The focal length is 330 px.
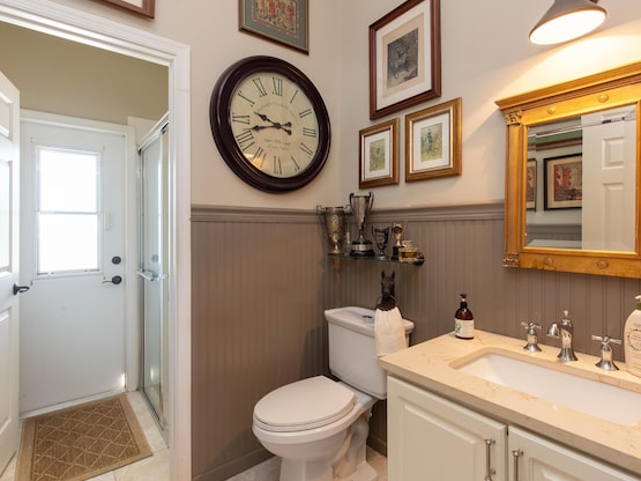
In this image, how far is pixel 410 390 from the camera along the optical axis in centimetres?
111

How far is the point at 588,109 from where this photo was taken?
118cm

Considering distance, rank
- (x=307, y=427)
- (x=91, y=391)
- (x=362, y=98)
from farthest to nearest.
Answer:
(x=91, y=391), (x=362, y=98), (x=307, y=427)

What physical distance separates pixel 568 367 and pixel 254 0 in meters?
2.17

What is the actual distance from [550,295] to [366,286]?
2.97 feet

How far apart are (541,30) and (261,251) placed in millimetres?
1465

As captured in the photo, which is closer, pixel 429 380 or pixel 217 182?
pixel 429 380

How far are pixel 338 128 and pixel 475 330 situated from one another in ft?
4.61

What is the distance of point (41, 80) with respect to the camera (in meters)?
2.16

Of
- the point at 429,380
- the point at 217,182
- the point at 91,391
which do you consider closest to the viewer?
the point at 429,380

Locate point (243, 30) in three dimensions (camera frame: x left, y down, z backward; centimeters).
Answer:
(41, -111, -174)

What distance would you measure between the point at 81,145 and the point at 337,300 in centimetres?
215

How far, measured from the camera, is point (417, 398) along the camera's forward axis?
109 cm

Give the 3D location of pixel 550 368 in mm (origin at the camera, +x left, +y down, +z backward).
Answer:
(-768, 429, -1146)

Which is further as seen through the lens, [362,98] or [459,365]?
[362,98]

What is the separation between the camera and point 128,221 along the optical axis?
2.49m

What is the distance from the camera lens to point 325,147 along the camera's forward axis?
203 cm

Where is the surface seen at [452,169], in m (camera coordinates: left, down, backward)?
(-0.60, -0.33, -1.55)

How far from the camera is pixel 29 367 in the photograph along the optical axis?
2152mm

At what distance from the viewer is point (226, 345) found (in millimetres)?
1692

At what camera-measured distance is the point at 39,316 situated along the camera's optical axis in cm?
219

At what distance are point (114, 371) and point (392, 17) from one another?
9.85 ft

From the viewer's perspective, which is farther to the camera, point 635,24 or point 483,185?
point 483,185
